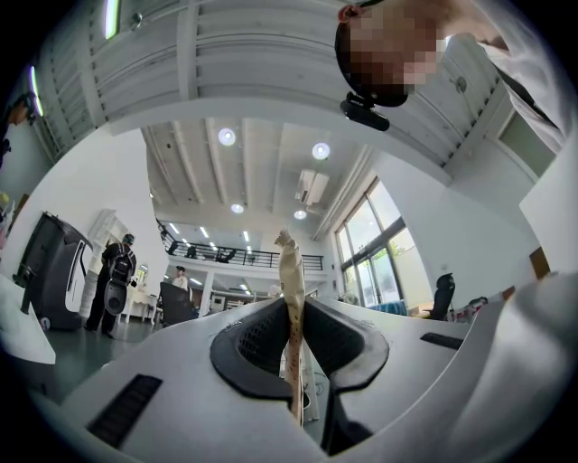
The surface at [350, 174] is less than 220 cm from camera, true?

Nope.

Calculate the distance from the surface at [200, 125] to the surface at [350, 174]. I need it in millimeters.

About 5450 mm.

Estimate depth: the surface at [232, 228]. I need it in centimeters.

About 616 cm.

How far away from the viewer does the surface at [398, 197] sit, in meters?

About 2.61 m.

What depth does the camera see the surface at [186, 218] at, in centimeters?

About 585 cm.

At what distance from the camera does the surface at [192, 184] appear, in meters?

About 5.26 m.

